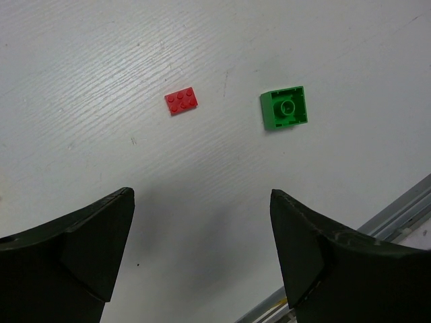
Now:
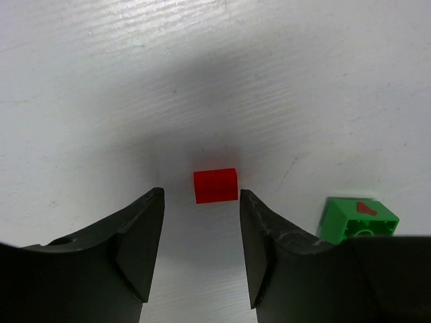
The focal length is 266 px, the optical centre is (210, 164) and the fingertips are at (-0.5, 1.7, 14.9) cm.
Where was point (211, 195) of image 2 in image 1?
[180, 108]
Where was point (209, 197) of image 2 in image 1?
[179, 110]
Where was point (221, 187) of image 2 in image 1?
[185, 101]
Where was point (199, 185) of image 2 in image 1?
[170, 104]
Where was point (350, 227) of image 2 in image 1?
[276, 106]
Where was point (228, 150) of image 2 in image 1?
[182, 76]
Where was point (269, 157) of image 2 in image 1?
[210, 76]
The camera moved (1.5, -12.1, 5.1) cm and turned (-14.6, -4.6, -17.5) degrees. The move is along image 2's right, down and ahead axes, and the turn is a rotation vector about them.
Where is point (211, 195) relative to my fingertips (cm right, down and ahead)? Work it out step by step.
Match in image 1: (180, 108)
Lens distortion: small
Without the rotation = (180, 108) rotated by (14.6, 4.6, 17.5) degrees = (230, 29)
Disparity in y = 29 - 195 = -166 px
Pixels from centre = 29 - 164 = -135 px
Depth = (focal length × move down - pixels from centre × move ahead) / disparity = (266 × (-12.1) - (-135) × 5.1) / (-166) = (-3218.6 - (-688.5)) / (-166) = -2530.1 / (-166) = 15.2 cm
Right of the camera = (x - centre x) × depth / focal length = (211 - 210) × 15.2 / 266 = 0.1 cm
Down from the camera = (y - centre y) × depth / focal length = (195 - 164) × 15.2 / 266 = 1.8 cm
Offset = (right, down, depth) - fingertips = (0.1, 1.8, 15.2) - (-0.5, 1.7, 14.9) = (0.6, 0.1, 0.3) cm
Between the fingers? yes
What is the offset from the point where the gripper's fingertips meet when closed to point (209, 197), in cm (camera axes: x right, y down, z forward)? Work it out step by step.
Match in image 1: (179, 110)
Lens distortion: small
Without the rotation = (179, 110) rotated by (14.6, 4.6, 17.5) degrees = (229, 31)
Disparity in y = 31 - 197 = -166 px
Pixels from centre = 31 - 164 = -133 px
Depth = (focal length × move down - pixels from centre × move ahead) / disparity = (266 × (-12.1) - (-133) × 5.1) / (-166) = (-3218.6 - (-678.3)) / (-166) = -2540.3 / (-166) = 15.3 cm
Right of the camera = (x - centre x) × depth / focal length = (209 - 210) × 15.3 / 266 = -0.1 cm
Down from the camera = (y - centre y) × depth / focal length = (197 - 164) × 15.3 / 266 = 1.9 cm
Offset = (right, down, depth) - fingertips = (-0.1, 1.9, 15.3) - (-0.5, 1.7, 14.9) = (0.4, 0.2, 0.4) cm
Between the fingers? yes
